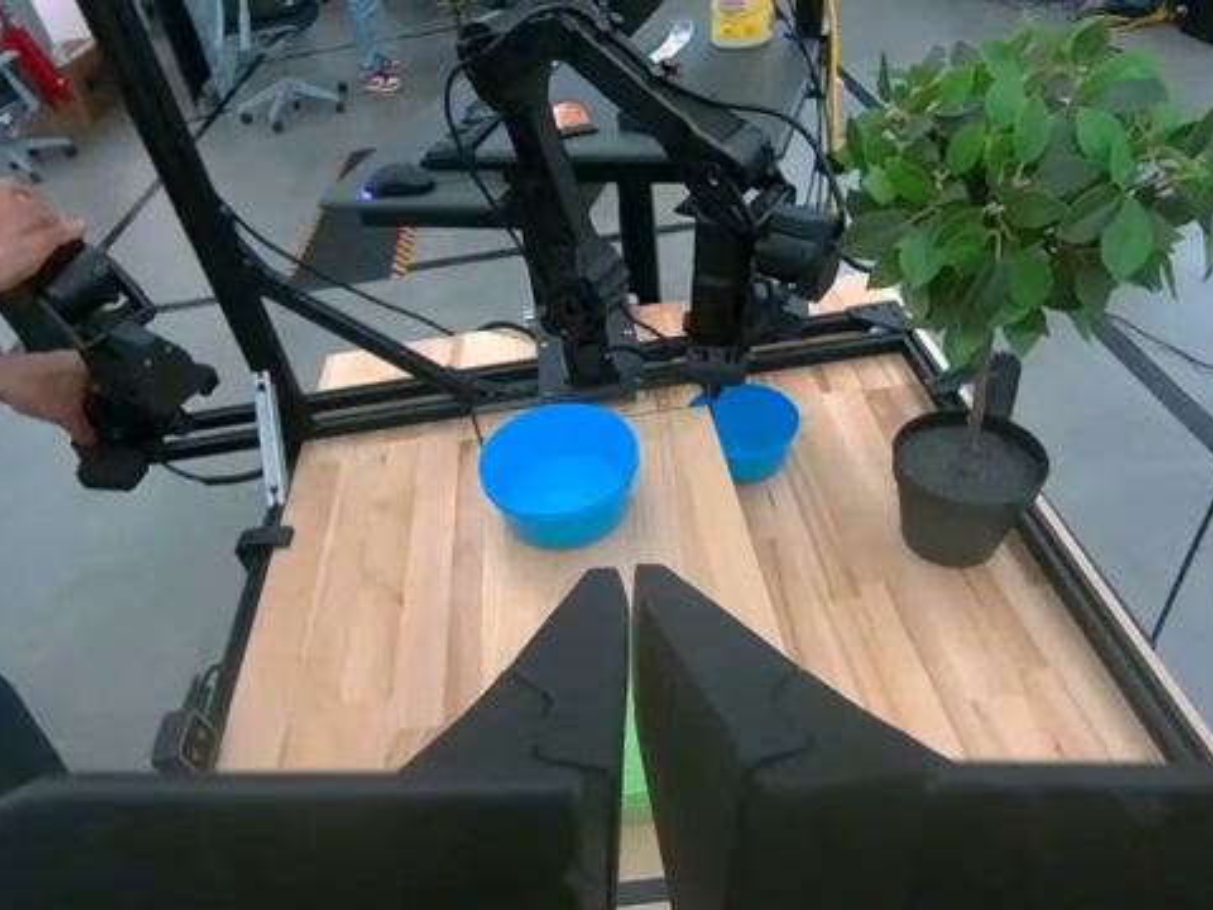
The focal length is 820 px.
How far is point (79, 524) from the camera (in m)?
2.25
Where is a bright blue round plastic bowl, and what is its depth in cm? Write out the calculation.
Location: (562, 453)
Edges: (481, 476), (633, 476)
Apparent size = 633 - 481 = 152 px
Real size ≈ 11.3 cm
Distance from the camera = focal length * real size / apparent size = 820 * 11.3 / 152 = 61.0 cm
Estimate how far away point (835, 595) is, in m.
0.72
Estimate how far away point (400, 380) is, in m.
1.03
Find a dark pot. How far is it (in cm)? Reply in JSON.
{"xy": [966, 491], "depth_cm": 67.2}
